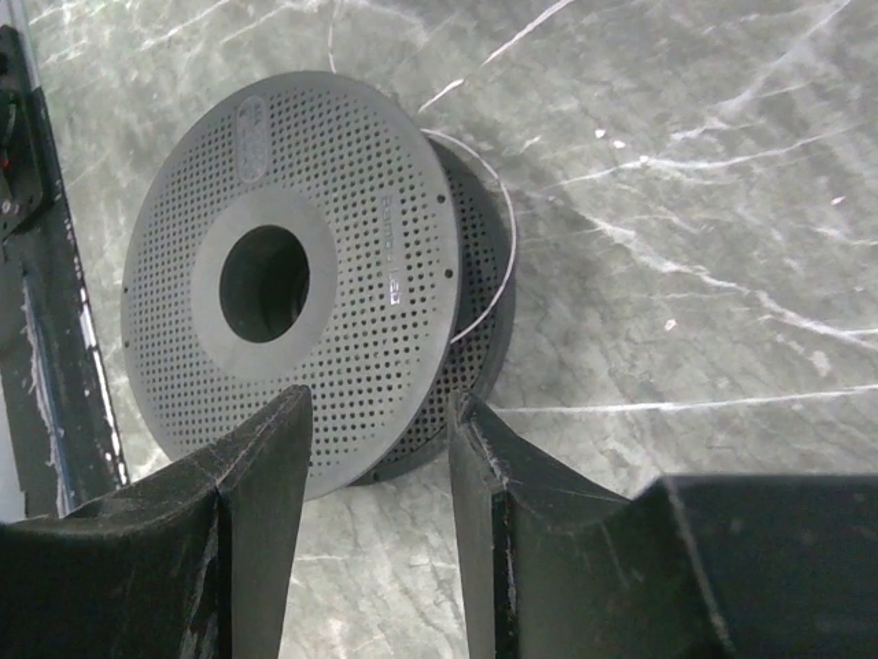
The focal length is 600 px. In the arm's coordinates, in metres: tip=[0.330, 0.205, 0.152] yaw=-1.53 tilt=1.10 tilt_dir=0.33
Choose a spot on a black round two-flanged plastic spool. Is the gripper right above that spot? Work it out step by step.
Black round two-flanged plastic spool: pixel (291, 267)
Going straight down, the gripper lands at: (542, 408)
Gap right in the picture ~ -0.116 m
Gap up in the picture ~ 0.072 m
Picture right, in the arm's axes = (cos(yaw), sin(yaw)) = (cos(-1.53), sin(-1.53)) = (0.041, -0.999)
Picture up, in the arm's axes = (-sin(yaw), cos(yaw)) = (0.999, 0.041)
Move = gap right * picture right + gap up * picture up = -0.116 * (0.041, -0.999) + 0.072 * (0.999, 0.041) = (0.067, 0.119) m
Target = tip + move = (0.330, 0.205) + (0.067, 0.119) = (0.397, 0.324) m
Distance to move = sqrt(0.067**2 + 0.119**2) = 0.137 m
Lined up (within 0.02 m)? 0.137 >= 0.02, so no
